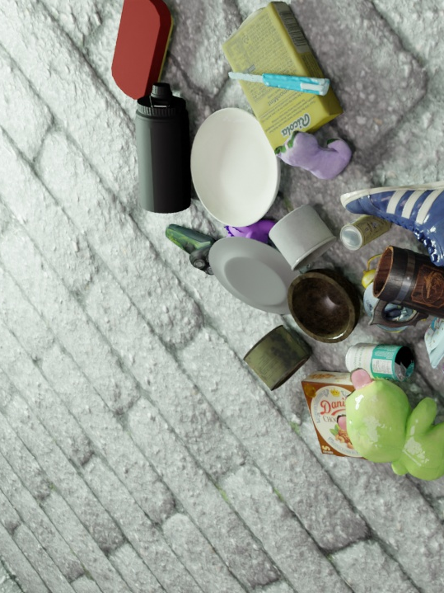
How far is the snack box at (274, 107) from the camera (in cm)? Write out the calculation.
Opposite edges: (252, 13), (313, 131)
Physical span parallel to the image plane ~ 19.0 cm
Span in pixels = sqrt((313 - 252)**2 + (131 - 13)**2) = 133 px
Focal length ~ 760 px
Distance from the camera = focal length * physical span / span in pixels = 760 * 19.0 / 133 = 108.6 cm
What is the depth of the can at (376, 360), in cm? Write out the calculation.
Opposite edges: (345, 357), (415, 365)
Physical span parallel to the image plane ~ 11.0 cm
Span in pixels = sqrt((415 - 345)**2 + (365 - 357)**2) = 70 px
Distance from the camera = focal length * physical span / span in pixels = 760 * 11.0 / 70 = 119.4 cm
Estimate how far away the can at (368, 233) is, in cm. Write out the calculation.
Opposite edges: (344, 246), (387, 221)
Physical span parallel to the image plane ~ 7.2 cm
Span in pixels = sqrt((387 - 344)**2 + (246 - 221)**2) = 50 px
Distance from the camera = focal length * physical span / span in pixels = 760 * 7.2 / 50 = 109.4 cm
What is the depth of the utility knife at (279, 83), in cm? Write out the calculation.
Opposite edges: (228, 75), (329, 87)
Physical span parallel to the image plane ~ 14.1 cm
Span in pixels = sqrt((329 - 228)**2 + (87 - 75)**2) = 102 px
Distance from the camera = focal length * physical span / span in pixels = 760 * 14.1 / 102 = 105.1 cm
